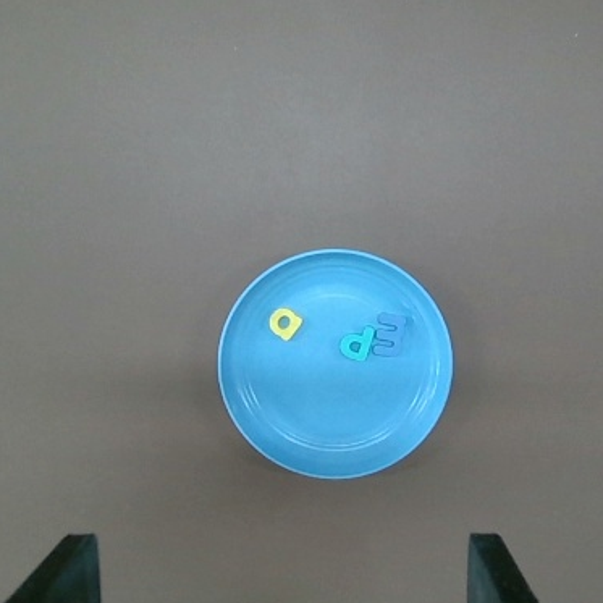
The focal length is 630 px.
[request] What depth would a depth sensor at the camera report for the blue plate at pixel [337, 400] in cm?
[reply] roughly 55.2 centimetres
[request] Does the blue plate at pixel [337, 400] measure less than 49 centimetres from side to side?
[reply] yep
